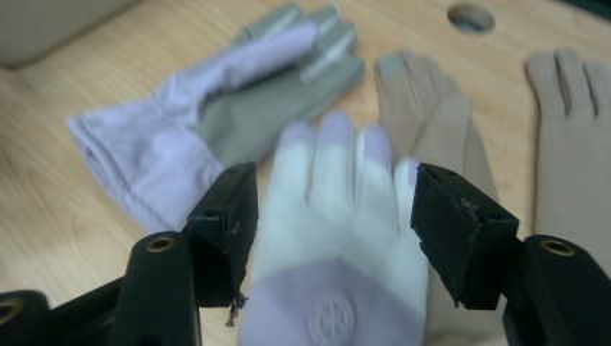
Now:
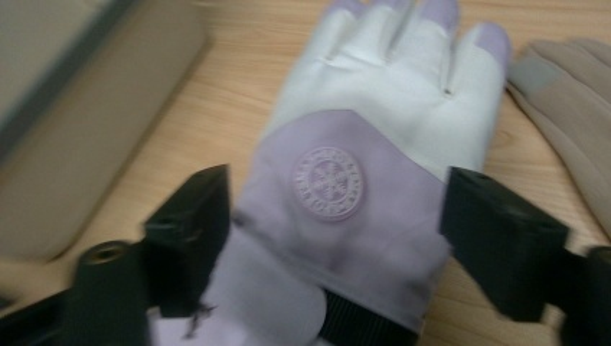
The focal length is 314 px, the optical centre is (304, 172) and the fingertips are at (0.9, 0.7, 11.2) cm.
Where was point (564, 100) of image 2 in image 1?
[396, 86]
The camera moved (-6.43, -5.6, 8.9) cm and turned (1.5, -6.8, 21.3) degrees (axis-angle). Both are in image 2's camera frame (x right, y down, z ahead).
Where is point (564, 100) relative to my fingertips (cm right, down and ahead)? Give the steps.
Same point in image 1: (396, 86)
Lens distortion: small
With the camera's turn undone = (396, 86) rotated by (-1.5, 6.8, -21.3) degrees = (398, 56)
Disparity in x = 398 - 564 = -166 px
Pixels from centre = 398 - 304 = 94 px
Depth = (focal length * move right - pixels from centre * move ahead) / disparity = (314 * (-6.43) - 94 * 8.9) / (-166) = (-2019.02 - 836.6) / (-166) = -2855.62 / (-166) = 17.2 cm
Right of the camera = (x - centre x) * depth / focal length = (564 - 304) * 17.2 / 314 = 14.2 cm
Down from the camera = (y - centre y) * depth / focal length = (100 - 172) * 17.2 / 314 = -3.9 cm
Offset = (right, down, depth) - fingertips = (14.2, -3.9, 17.2) - (0.9, 0.7, 11.2) = (13.3, -4.6, 6.0) cm
Would the fingertips close on that exact spot? no
